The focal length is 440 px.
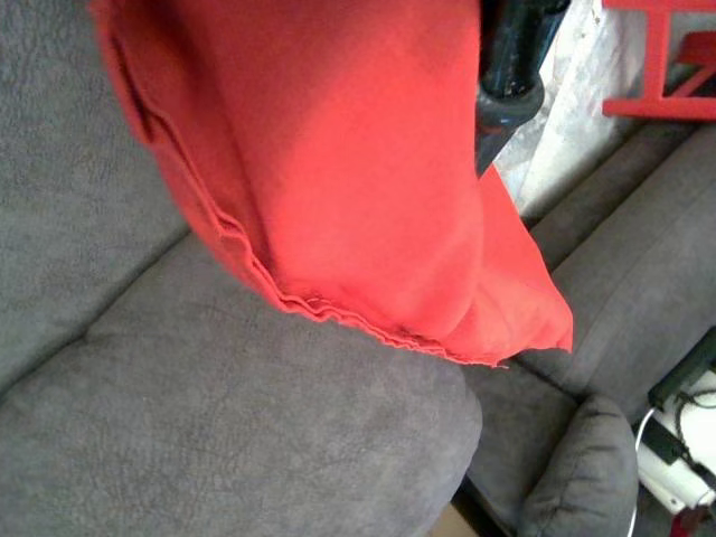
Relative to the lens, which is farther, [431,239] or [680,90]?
[680,90]

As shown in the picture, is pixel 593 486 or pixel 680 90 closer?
pixel 593 486

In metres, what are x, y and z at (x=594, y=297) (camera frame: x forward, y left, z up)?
(0.854, -0.452, -0.060)

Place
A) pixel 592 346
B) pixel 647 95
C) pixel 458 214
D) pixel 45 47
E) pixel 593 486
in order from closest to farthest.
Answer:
pixel 458 214 < pixel 45 47 < pixel 593 486 < pixel 592 346 < pixel 647 95

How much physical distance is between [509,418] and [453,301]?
0.812 meters

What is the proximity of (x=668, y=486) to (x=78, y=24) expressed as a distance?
1.223m

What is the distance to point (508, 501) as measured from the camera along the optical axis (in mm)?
734

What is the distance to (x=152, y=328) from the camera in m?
0.240

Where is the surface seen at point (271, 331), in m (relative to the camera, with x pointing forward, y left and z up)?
(0.239, 0.048, -0.035)

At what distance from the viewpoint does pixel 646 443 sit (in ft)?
3.196

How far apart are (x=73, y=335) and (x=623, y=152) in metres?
1.226

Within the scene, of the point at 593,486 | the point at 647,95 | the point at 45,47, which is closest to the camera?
the point at 45,47

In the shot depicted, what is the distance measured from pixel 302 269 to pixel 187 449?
0.650ft

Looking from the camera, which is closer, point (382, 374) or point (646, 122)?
point (382, 374)

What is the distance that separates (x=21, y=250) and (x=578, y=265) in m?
0.936

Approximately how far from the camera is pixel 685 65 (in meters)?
1.188

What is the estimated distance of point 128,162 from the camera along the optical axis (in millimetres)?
241

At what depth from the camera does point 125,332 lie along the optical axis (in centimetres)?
24.1

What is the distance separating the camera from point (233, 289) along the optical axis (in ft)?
0.801

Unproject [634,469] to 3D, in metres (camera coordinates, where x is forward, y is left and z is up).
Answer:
(0.731, -0.455, -0.337)

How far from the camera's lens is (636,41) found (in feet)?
3.645

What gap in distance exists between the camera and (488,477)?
76.7 centimetres
